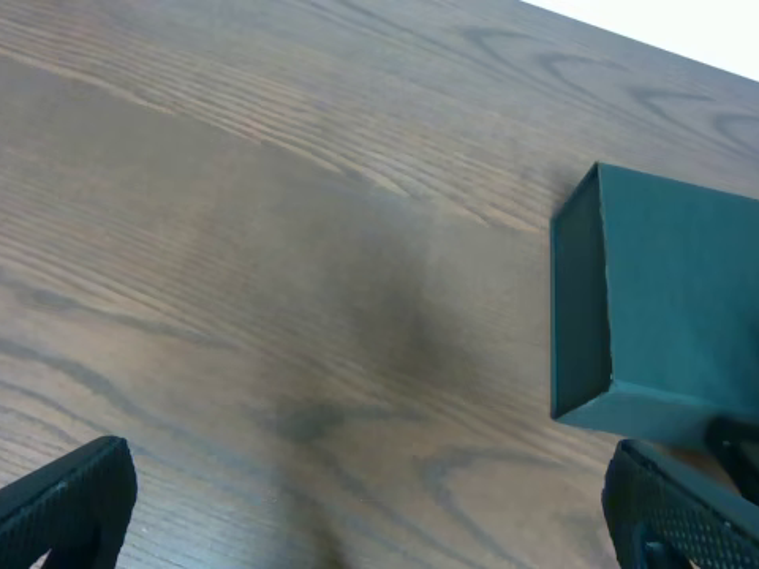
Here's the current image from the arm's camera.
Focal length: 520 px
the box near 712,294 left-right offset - Right: 9 inches
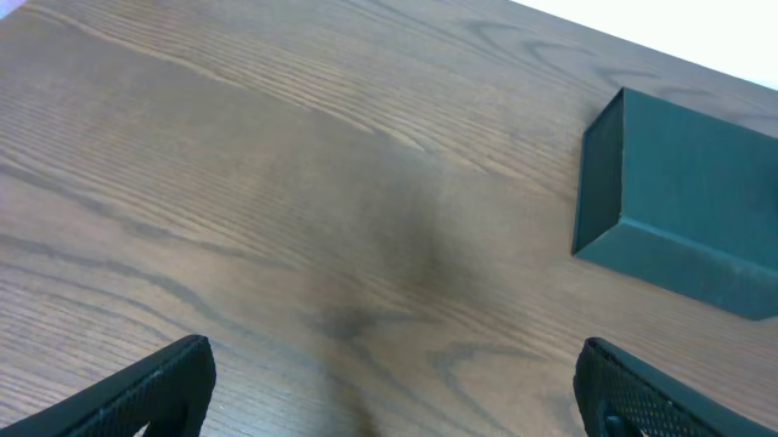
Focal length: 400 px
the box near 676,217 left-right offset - Right: 10 inches
